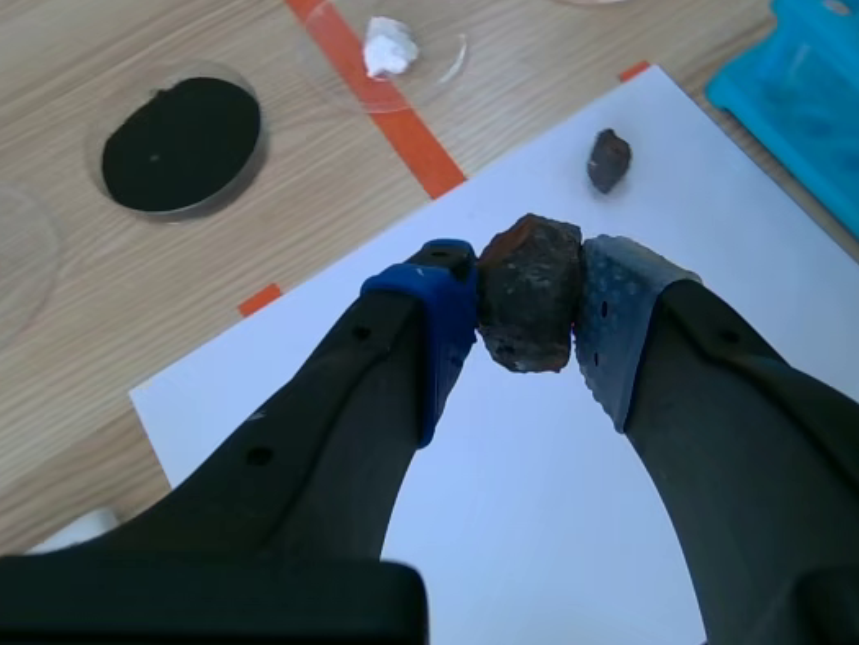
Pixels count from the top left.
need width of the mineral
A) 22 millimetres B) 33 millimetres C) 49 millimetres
A) 22 millimetres
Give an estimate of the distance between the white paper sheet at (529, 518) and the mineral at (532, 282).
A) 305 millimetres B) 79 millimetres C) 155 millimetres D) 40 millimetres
C) 155 millimetres
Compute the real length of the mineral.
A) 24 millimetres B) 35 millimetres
B) 35 millimetres
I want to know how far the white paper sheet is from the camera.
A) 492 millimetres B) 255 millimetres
B) 255 millimetres
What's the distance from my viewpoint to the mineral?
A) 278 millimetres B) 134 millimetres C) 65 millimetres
B) 134 millimetres
